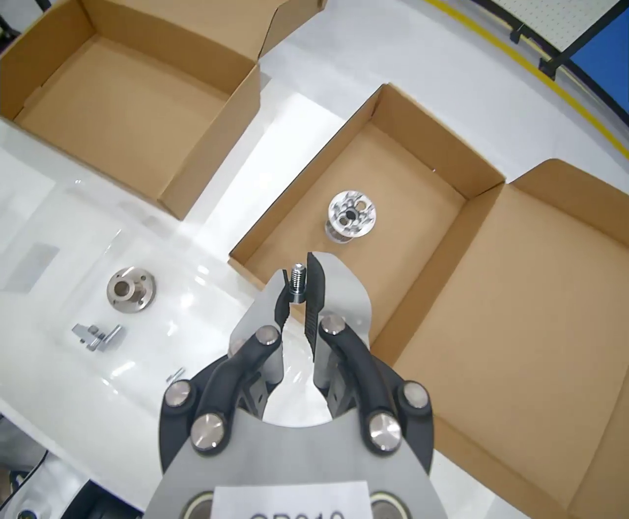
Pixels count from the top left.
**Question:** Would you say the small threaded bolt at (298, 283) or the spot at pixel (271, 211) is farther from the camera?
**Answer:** spot at pixel (271, 211)

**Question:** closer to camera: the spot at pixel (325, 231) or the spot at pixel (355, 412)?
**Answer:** spot at pixel (355, 412)

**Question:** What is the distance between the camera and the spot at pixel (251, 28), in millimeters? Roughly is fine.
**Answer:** 314

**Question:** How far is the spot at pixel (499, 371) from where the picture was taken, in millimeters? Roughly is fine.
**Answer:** 243

